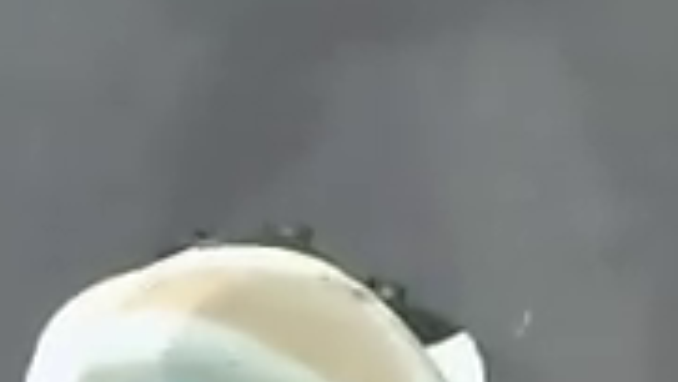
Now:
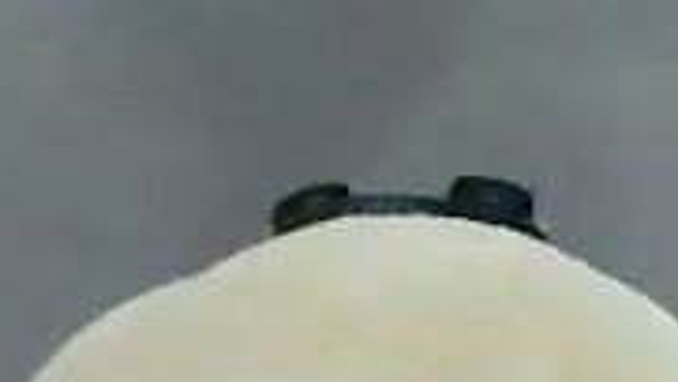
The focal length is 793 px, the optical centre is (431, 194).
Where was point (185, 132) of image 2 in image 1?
[138, 186]
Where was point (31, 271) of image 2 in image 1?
[32, 290]
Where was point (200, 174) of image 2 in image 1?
[149, 215]
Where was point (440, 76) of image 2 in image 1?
[315, 138]
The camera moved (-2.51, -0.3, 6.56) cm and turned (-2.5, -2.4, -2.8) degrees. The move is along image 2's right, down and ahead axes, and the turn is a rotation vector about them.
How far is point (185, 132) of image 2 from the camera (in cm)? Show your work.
In image 1: (138, 186)
Lens distortion: too large to triangulate
Depth by eye ≈ 16.4 cm
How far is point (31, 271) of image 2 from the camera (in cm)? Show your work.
In image 1: (32, 290)
Lens distortion: too large to triangulate
Depth by eye ≈ 15.6 cm
